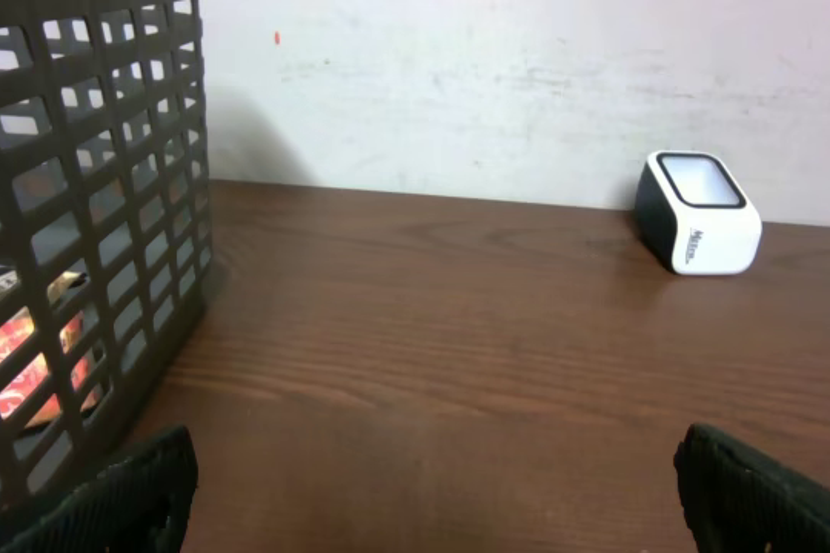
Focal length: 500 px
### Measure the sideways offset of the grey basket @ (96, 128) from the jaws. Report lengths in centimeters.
14.8 to the left

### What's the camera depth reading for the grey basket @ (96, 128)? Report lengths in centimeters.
21.7

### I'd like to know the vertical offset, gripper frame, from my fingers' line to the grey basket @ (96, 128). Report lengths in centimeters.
3.5 up

